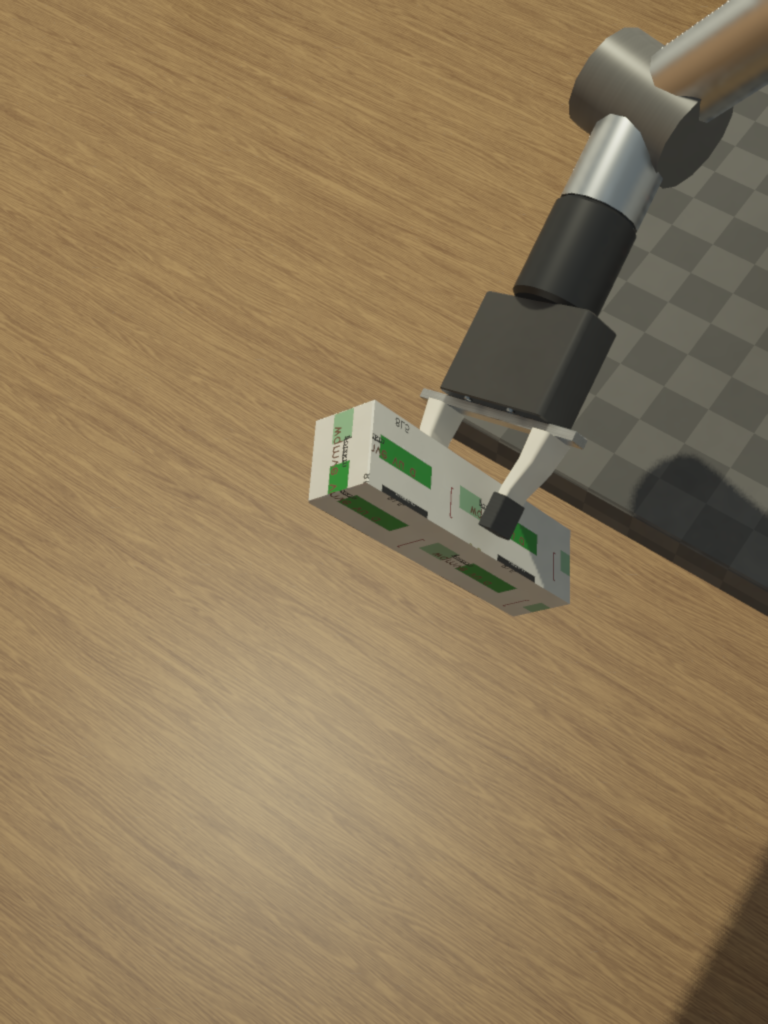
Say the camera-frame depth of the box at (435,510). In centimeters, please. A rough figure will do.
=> 70 centimetres
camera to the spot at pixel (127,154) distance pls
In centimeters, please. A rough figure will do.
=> 220 centimetres
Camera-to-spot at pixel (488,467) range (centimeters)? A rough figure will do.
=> 187 centimetres
